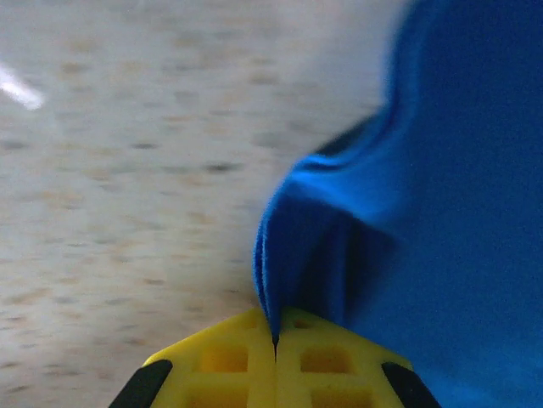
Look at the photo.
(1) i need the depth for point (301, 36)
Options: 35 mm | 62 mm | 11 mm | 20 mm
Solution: 62 mm
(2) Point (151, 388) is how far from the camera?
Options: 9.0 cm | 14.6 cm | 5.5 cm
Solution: 5.5 cm
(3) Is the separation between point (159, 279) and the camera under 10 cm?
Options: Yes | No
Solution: Yes
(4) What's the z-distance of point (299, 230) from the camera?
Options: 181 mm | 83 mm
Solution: 83 mm
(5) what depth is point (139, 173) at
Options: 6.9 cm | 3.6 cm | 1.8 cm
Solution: 6.9 cm
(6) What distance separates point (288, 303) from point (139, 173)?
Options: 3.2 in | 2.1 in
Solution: 2.1 in
